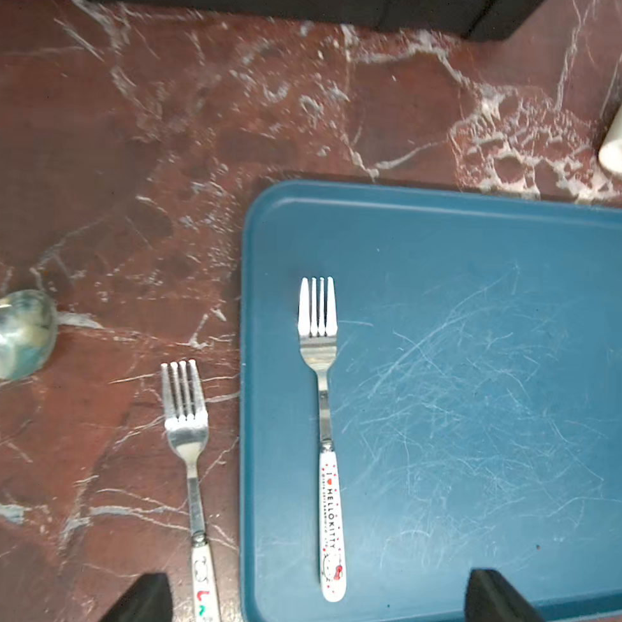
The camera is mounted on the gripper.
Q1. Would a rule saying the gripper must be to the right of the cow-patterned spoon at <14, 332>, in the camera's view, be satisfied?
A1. yes

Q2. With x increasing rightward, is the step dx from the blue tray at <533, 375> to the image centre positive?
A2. no

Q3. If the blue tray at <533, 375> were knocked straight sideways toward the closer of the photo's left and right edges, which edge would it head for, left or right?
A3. right

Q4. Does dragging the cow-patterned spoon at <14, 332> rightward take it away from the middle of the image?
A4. no

